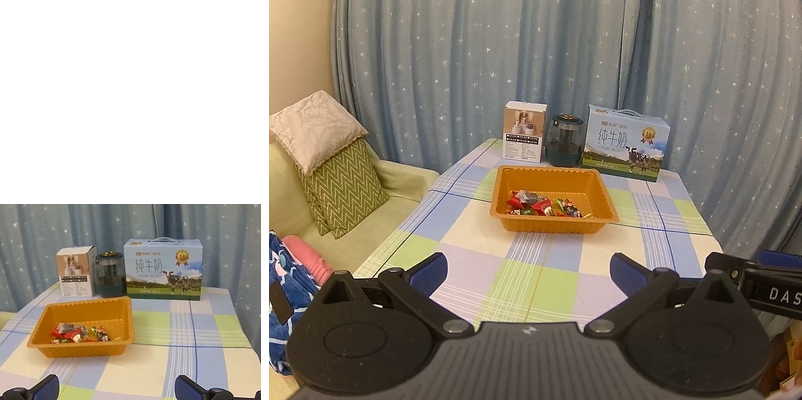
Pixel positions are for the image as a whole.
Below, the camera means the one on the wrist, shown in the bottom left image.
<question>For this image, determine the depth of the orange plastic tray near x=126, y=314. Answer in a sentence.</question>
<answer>The z-distance from the camera to the orange plastic tray near x=126, y=314 is 61.3 centimetres.</answer>
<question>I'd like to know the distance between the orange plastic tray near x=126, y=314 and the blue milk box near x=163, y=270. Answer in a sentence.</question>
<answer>The Euclidean distance from the orange plastic tray near x=126, y=314 to the blue milk box near x=163, y=270 measures 24.7 centimetres.</answer>
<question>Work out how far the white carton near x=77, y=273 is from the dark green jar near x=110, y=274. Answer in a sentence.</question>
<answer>Between the white carton near x=77, y=273 and the dark green jar near x=110, y=274, the distance is 13.5 centimetres.</answer>
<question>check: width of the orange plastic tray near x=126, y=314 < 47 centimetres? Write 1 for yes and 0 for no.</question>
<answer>1</answer>
